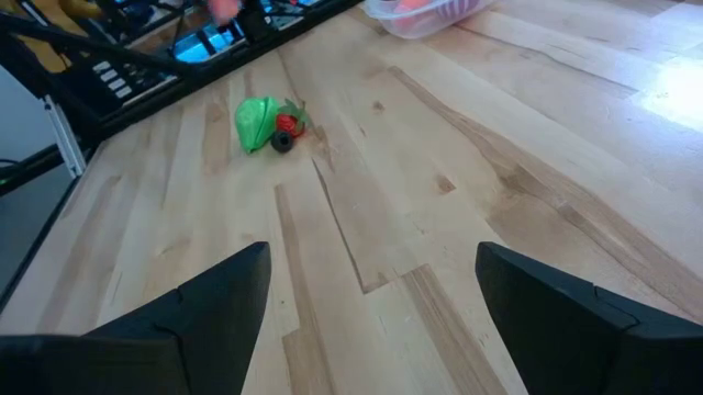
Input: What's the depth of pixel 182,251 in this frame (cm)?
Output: It's 32.7 centimeters away.
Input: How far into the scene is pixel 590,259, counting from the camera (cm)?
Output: 18.4 centimeters or so.
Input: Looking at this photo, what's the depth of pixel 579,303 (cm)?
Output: Looks like 7.2 centimeters.
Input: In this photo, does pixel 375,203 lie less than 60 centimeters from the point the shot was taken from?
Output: yes
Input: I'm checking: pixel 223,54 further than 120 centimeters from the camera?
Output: no
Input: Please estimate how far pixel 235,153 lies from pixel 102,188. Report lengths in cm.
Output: That's roughly 23.8 centimeters.
